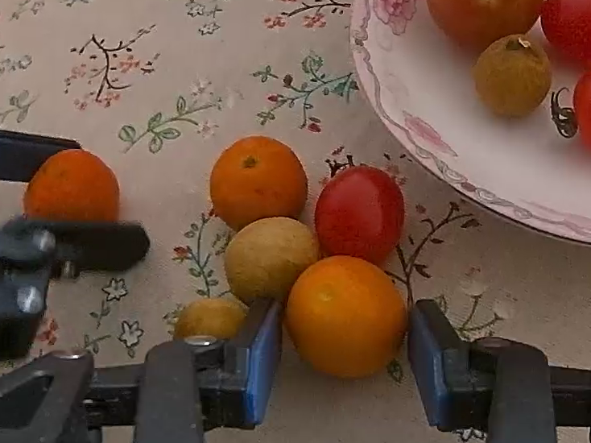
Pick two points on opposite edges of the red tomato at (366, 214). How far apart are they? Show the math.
True size ≈ 2.6 cm
Edges: (314, 205), (404, 221)
Size in the image = sqrt((404 - 314)^2 + (221 - 205)^2) = 91 px
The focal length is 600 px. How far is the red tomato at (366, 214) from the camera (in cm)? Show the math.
Distance from the camera = focal length * true size / size in the image = 600 * 2.6 / 91 = 17.1 cm
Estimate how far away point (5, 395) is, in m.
0.073
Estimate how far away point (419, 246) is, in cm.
18.3
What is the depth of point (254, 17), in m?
0.263
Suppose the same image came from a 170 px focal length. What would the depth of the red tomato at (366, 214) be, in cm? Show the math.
Distance from the camera = focal length * true size / size in the image = 170 * 2.6 / 91 = 4.9 cm
